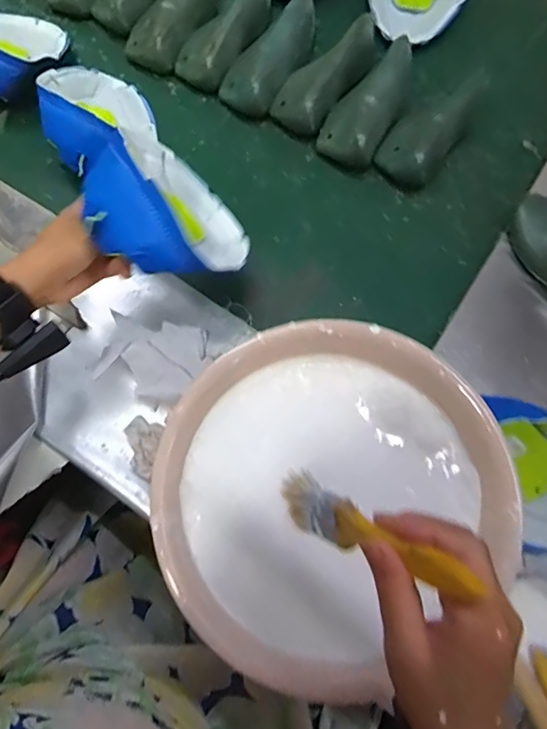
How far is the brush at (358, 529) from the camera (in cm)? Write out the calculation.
Edge pixels: (282, 484), (481, 599)
Actual span parallel to the image plane ≈ 14.4 cm
Span in pixels = √((481 - 282)² + (599 - 484)²) = 230 px
Focal length ≈ 490 px
Depth = focal length · actual span / span in pixels = 490 · 14.4 / 230 = 30.7 cm
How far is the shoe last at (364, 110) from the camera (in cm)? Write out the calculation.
Edge pixels: (406, 37), (334, 162)
Actual span parallel to the image plane ≈ 20.8 cm
Span in pixels = √((406 - 334)² + (162 - 37)²) = 144 px
Depth = focal length · actual span / span in pixels = 490 · 20.8 / 144 = 70.8 cm
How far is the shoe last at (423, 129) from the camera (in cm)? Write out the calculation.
Edge pixels: (483, 69), (398, 187)
Actual span parallel to the image plane ≈ 20.3 cm
Span in pixels = √((483 - 398)² + (187 - 69)²) = 145 px
Depth = focal length · actual span / span in pixels = 490 · 20.3 / 145 = 68.6 cm
